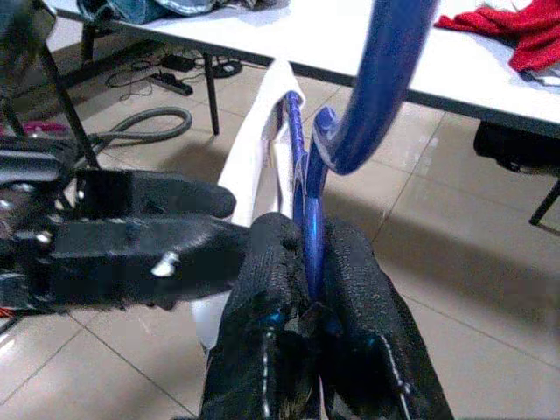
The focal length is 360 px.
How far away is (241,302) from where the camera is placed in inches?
2.48

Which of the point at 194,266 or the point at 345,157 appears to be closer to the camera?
the point at 345,157

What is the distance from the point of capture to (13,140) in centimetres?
12.1

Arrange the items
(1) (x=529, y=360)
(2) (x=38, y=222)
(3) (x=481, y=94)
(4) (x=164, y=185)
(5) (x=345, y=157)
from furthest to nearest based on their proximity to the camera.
(1) (x=529, y=360) > (3) (x=481, y=94) > (4) (x=164, y=185) > (2) (x=38, y=222) > (5) (x=345, y=157)

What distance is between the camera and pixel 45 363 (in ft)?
3.12

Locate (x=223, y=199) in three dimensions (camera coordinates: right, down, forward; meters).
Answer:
(-0.028, -0.004, 0.172)

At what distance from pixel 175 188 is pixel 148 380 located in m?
0.91

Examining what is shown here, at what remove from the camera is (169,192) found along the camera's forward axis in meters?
0.16

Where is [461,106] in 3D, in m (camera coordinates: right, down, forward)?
(0.197, -0.112, 0.383)

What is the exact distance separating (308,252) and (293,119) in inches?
3.37

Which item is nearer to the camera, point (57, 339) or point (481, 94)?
point (481, 94)

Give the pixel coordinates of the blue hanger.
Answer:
[385, 79]

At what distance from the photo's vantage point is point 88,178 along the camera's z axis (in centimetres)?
14.7

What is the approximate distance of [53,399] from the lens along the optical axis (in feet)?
2.90

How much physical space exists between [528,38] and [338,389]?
0.54 metres

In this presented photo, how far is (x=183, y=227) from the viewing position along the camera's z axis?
12.3 centimetres

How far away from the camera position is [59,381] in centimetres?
91.3

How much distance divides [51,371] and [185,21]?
938 mm
